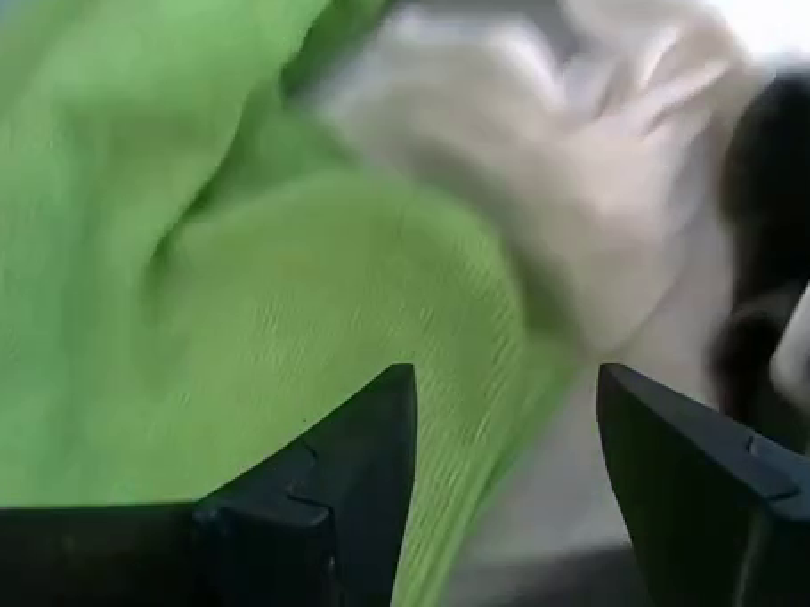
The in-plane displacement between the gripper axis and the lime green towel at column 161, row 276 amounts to 9.5 cm to the left and 0.2 cm up.
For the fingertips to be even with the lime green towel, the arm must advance 5.6 cm.
